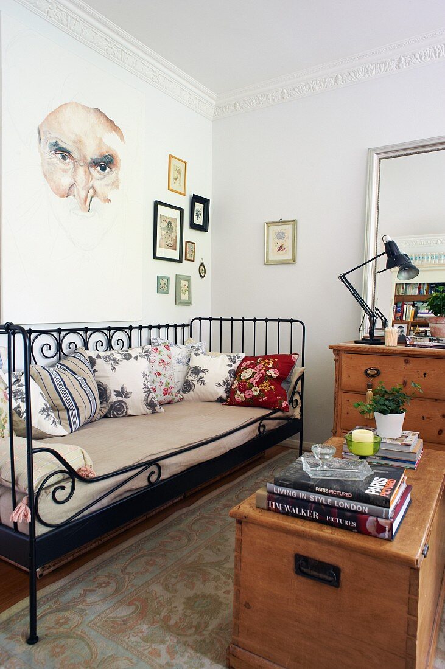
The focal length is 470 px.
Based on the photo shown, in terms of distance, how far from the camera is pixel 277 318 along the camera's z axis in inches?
149

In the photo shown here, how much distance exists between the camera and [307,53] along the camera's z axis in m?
3.25

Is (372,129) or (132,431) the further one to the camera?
(372,129)

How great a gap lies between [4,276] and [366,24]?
263cm

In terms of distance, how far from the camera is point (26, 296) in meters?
2.56

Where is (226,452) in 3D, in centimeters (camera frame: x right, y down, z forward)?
(2, 62, 247)

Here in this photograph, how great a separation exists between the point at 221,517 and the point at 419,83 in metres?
3.01

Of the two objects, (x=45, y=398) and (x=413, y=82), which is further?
(x=413, y=82)

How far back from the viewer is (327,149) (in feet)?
11.6

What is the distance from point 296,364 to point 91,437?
1778mm

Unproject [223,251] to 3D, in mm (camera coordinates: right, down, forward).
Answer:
(5, -716, 4055)

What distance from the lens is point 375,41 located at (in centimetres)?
310

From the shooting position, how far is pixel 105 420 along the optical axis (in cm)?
261

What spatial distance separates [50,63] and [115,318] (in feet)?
4.98

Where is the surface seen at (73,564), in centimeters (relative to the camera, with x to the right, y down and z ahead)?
(-61, 95, 195)

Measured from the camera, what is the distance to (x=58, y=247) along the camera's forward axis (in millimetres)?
2717

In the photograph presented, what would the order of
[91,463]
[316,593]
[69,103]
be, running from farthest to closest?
[69,103] > [91,463] > [316,593]

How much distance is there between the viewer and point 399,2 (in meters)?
2.67

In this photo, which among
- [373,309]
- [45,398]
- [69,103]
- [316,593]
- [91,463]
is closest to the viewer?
[316,593]

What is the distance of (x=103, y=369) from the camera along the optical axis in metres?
2.70

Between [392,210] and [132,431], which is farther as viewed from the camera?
[392,210]

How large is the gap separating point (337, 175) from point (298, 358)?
4.56 ft

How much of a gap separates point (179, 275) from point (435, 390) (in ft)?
6.76
